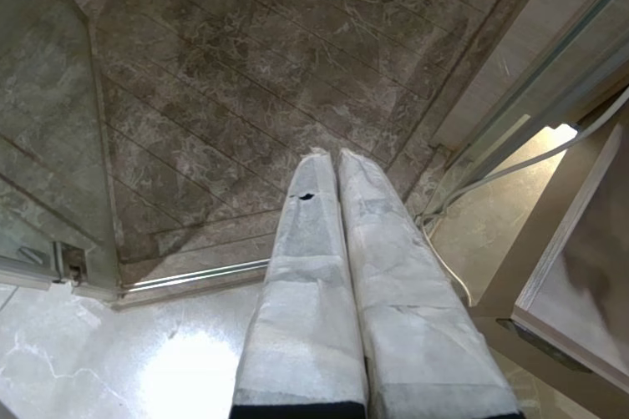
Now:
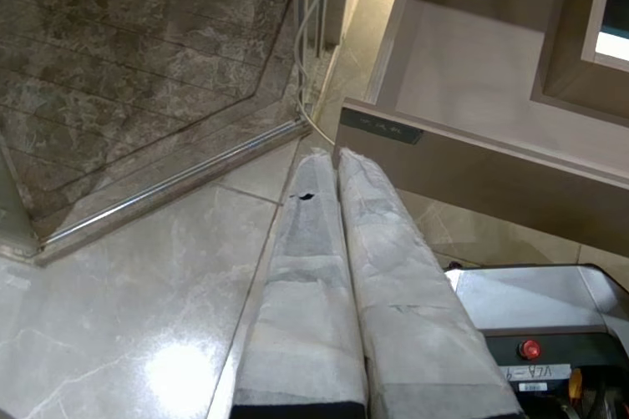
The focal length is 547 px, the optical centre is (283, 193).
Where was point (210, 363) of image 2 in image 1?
hidden
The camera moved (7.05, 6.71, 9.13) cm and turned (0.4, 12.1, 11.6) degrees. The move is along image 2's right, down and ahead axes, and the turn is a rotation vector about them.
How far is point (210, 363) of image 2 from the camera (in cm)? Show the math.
In image 1: hidden, so can't triangulate
Depth ≈ 55.4 cm
